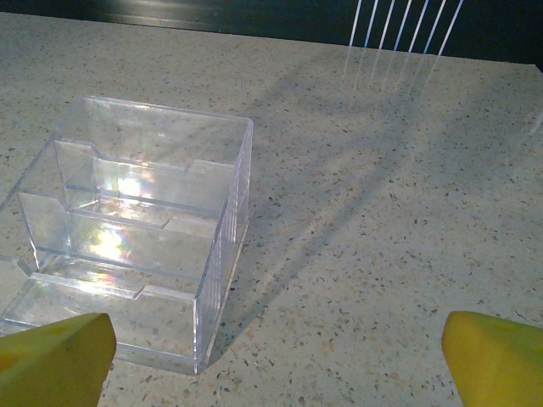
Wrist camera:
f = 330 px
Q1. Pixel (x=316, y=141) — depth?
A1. 27.7 cm

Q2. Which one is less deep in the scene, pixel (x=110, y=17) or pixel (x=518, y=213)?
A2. pixel (x=518, y=213)

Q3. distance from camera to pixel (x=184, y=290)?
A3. 18.1 cm

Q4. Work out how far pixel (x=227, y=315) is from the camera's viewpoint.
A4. 17.4 cm

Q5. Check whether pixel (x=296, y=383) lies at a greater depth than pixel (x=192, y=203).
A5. no

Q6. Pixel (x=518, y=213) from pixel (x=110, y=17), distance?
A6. 49.3 cm

